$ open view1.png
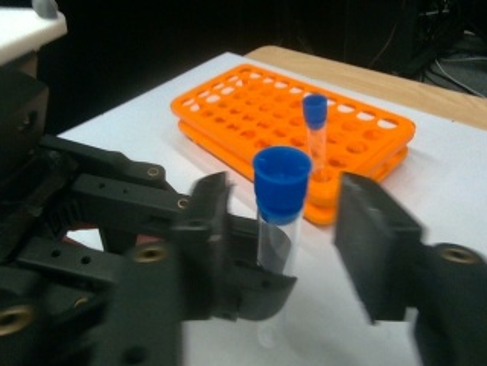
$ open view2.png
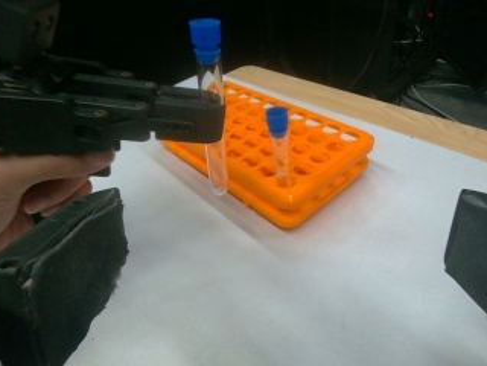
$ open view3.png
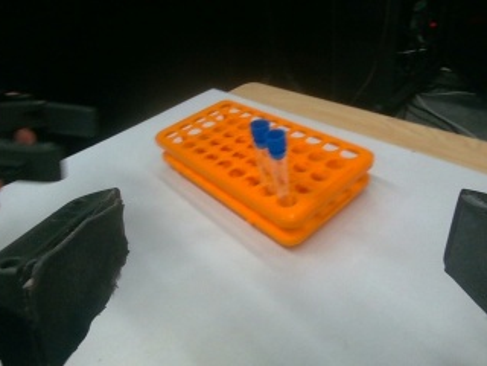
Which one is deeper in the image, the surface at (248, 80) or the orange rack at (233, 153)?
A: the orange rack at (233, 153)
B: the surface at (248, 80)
B
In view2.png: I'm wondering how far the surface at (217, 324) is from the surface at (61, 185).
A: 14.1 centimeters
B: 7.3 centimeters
A
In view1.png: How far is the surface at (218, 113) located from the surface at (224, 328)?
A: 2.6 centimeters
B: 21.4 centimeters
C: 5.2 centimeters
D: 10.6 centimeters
B
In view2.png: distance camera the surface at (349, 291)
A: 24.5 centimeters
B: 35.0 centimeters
A
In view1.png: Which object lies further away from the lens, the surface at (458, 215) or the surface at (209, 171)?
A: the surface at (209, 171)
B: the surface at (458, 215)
A
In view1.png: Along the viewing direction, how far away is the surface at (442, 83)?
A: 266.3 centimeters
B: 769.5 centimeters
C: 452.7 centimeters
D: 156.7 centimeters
D
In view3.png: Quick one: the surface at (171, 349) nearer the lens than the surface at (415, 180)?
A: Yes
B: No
A
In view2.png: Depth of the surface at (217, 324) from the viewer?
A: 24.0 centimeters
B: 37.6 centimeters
A
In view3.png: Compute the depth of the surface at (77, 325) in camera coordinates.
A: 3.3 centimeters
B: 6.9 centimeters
B
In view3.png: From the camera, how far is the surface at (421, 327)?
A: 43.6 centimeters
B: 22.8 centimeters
B
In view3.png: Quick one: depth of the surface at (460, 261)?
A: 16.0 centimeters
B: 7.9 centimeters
B
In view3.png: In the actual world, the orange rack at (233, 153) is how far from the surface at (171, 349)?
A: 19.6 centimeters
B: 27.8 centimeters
A
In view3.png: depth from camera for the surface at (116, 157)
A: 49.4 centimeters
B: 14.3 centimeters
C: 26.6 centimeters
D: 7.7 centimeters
A
